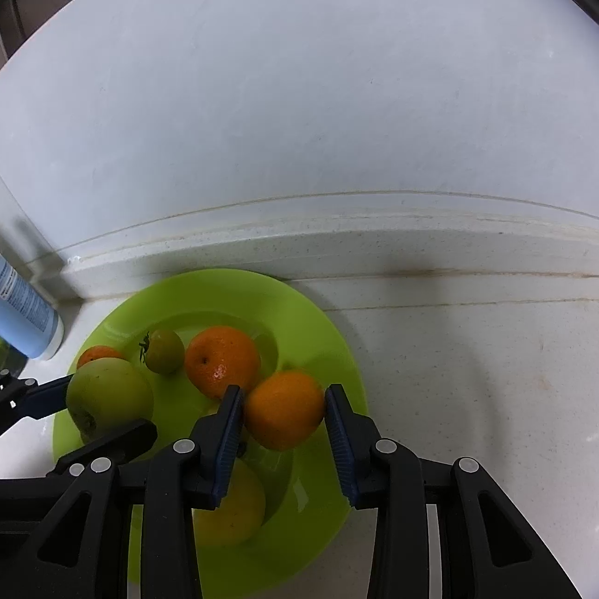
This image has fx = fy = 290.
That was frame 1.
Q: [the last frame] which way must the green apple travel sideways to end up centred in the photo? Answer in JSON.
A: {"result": "right"}
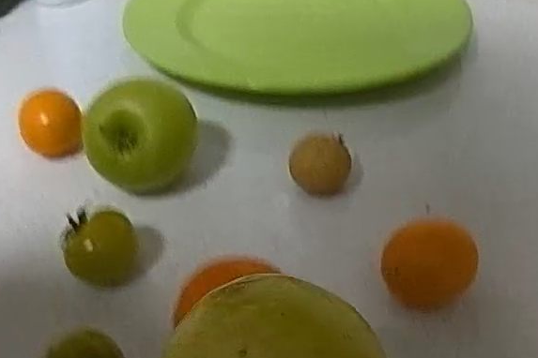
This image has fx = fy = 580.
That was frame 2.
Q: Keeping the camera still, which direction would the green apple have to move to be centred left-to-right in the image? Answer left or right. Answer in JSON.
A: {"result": "right"}
